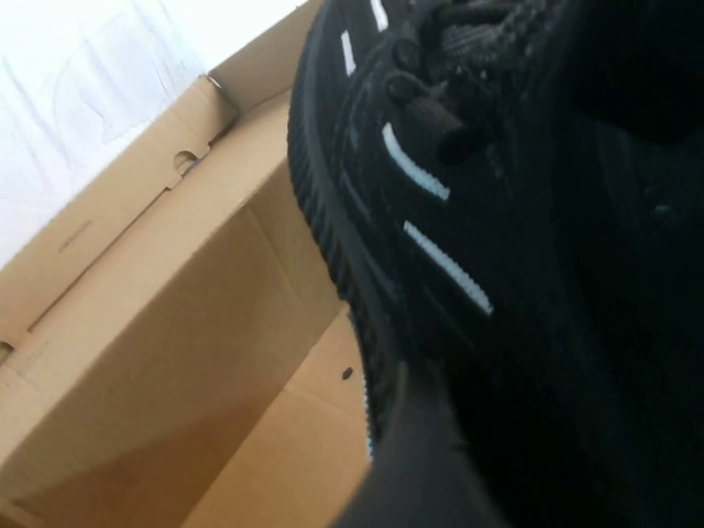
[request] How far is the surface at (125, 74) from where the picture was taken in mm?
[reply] 475 millimetres
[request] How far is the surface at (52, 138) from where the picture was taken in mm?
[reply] 447 millimetres
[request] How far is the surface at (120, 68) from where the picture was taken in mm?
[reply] 470 millimetres
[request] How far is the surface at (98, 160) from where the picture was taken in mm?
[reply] 480 millimetres
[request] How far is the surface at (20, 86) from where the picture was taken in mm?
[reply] 418 millimetres
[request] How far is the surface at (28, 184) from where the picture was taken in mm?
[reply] 445 millimetres
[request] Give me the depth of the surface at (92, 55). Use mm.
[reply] 450 millimetres
